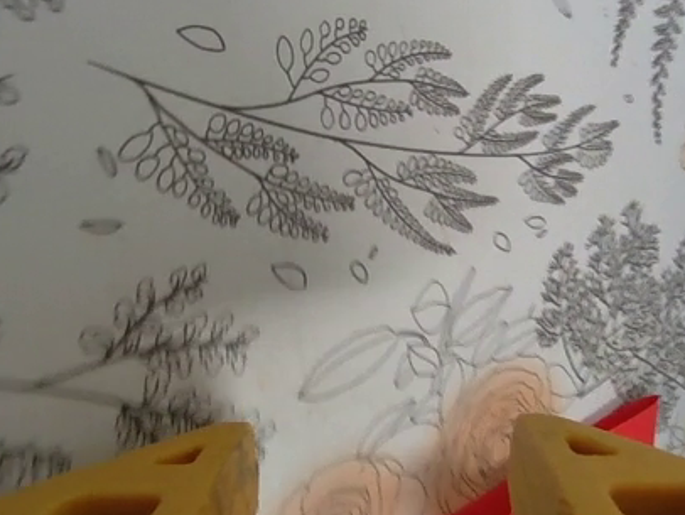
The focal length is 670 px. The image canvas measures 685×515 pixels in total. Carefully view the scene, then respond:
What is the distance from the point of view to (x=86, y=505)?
0.075 m

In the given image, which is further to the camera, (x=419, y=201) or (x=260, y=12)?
(x=419, y=201)

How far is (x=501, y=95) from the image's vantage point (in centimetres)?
12.1

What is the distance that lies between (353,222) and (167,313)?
1.28 inches

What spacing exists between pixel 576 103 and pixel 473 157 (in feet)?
0.103

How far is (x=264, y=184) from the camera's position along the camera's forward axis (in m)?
0.096

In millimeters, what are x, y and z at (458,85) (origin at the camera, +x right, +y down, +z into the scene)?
(20, -30, 114)

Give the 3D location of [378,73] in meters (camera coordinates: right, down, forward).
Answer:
(0.006, -0.029, 0.103)

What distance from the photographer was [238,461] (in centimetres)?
8.6

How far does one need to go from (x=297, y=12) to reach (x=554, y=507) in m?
0.071

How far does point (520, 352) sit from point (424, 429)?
0.028m

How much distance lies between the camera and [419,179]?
0.113 meters

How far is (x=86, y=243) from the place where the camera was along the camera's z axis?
84mm

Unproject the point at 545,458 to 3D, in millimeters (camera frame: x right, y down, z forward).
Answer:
(23, 23, 77)

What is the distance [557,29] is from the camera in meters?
0.126

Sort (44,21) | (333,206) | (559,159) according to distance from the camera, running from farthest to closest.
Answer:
(559,159) > (333,206) > (44,21)

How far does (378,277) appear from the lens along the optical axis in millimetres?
113

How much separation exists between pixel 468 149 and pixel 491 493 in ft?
0.248

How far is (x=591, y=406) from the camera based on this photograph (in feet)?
0.533

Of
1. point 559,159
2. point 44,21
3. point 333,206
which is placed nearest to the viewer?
point 44,21

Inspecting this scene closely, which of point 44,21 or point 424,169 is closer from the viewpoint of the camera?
point 44,21

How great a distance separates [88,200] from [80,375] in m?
0.023

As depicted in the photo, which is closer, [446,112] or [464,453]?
[446,112]
